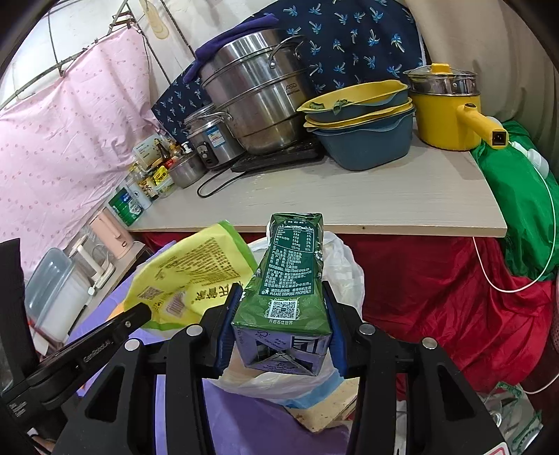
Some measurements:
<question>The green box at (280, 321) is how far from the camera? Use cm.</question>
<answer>8.5</answer>
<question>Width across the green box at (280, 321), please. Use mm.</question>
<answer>38</answer>
